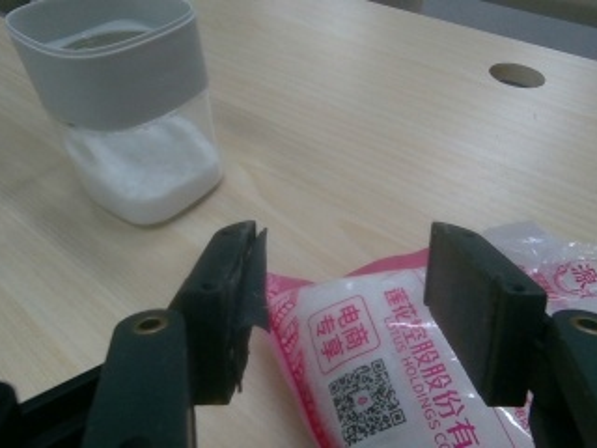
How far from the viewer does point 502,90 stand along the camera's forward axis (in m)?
0.351

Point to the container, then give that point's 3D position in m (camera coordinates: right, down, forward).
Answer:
(129, 122), at (-0.077, -0.047, 0.187)

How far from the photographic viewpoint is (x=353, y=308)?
5.89 inches

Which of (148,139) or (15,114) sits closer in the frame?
(148,139)

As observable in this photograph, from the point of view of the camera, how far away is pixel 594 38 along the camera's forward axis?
1.733 meters

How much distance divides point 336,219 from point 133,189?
0.378 ft

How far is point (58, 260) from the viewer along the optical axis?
0.223 metres

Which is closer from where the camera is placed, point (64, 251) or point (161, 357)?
point (161, 357)

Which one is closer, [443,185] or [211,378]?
[211,378]

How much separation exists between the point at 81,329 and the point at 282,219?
11.9 cm

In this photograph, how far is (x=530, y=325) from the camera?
68 millimetres

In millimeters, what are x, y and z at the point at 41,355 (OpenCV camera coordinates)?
(-117, 60, 185)

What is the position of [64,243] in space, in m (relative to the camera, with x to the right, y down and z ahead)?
(-0.133, 0.011, 0.231)

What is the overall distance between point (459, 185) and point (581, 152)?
0.106 metres

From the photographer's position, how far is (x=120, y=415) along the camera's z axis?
49 millimetres

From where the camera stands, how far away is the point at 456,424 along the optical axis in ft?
0.372

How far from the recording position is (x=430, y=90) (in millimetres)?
351

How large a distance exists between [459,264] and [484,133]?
258 mm
